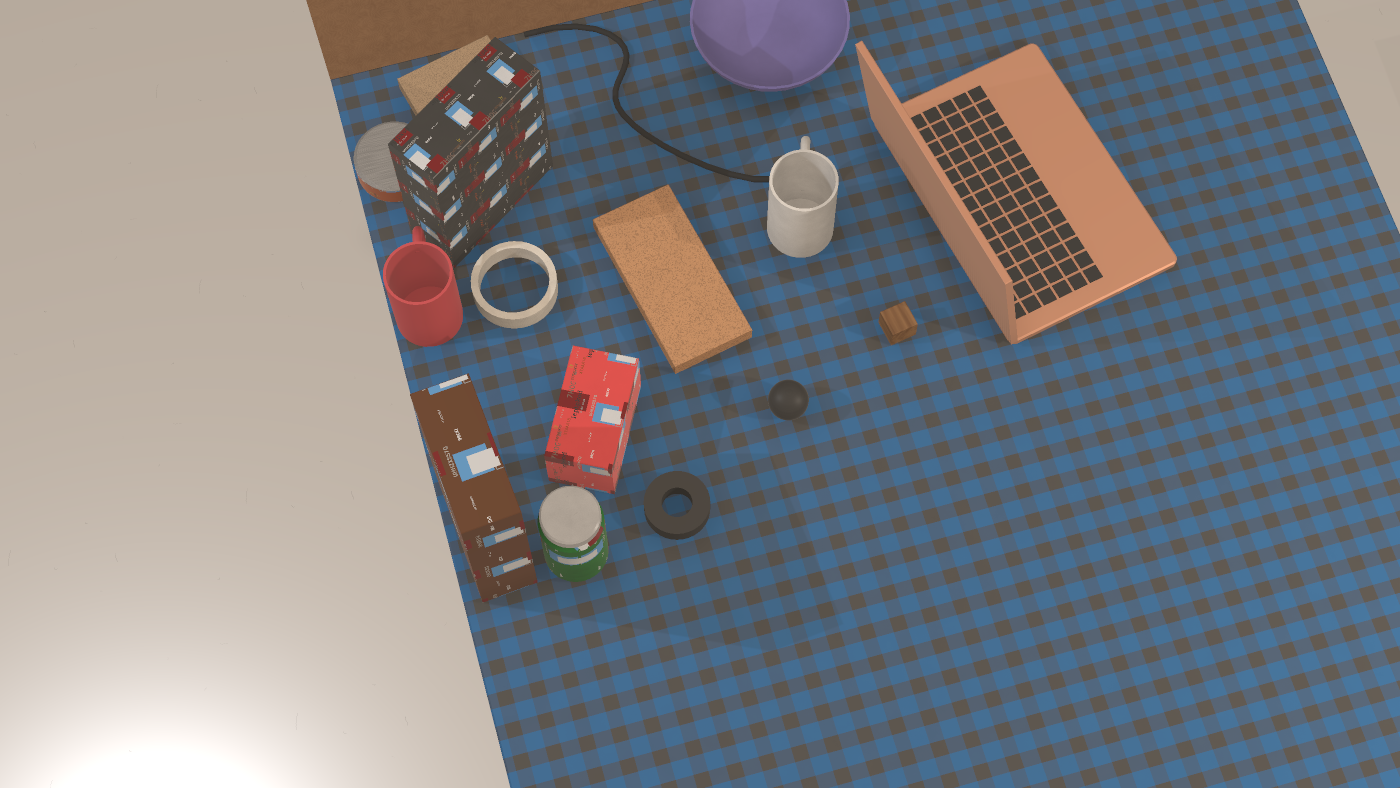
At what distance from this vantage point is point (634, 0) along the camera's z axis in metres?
3.09

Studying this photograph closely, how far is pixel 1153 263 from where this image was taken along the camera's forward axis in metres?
2.50

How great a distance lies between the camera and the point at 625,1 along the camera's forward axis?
3088 millimetres

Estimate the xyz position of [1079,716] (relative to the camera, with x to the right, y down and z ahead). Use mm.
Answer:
(379, 322, 2326)

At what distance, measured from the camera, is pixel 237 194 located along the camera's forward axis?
3.56 m

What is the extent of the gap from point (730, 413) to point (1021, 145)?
446mm

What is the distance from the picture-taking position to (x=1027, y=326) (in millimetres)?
2472

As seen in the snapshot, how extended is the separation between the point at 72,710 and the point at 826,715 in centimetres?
137.3

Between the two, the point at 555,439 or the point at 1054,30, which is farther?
the point at 1054,30

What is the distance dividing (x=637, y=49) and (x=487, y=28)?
49.6 cm

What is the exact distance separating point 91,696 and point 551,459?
1202mm

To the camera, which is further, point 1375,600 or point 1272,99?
point 1272,99

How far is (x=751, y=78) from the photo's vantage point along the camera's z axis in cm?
258.8

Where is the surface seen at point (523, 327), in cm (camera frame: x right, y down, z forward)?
(-18.9, -7.1, 248.7)

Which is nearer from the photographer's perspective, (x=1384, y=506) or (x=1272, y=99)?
(x=1384, y=506)

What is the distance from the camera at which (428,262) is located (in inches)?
96.25

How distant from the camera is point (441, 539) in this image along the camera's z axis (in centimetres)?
334.8
